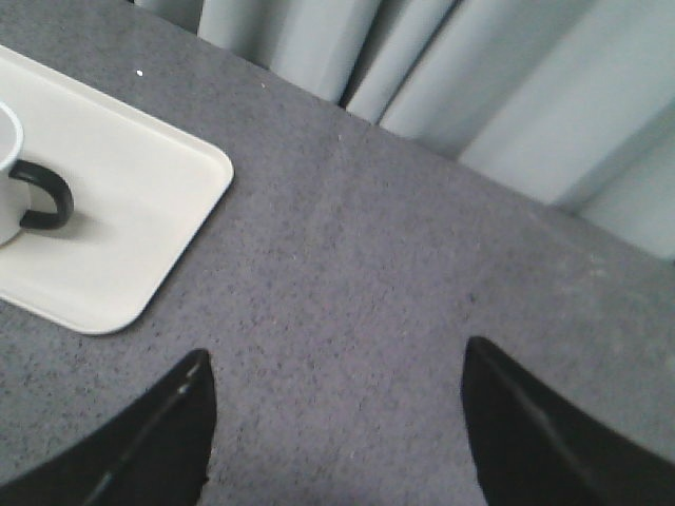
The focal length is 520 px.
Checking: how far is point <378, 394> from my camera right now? 42 cm
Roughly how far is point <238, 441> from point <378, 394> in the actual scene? 12 cm
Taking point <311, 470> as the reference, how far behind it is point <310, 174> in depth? 17 cm
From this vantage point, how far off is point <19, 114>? 46 cm
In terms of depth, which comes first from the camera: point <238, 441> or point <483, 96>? Point <238, 441>
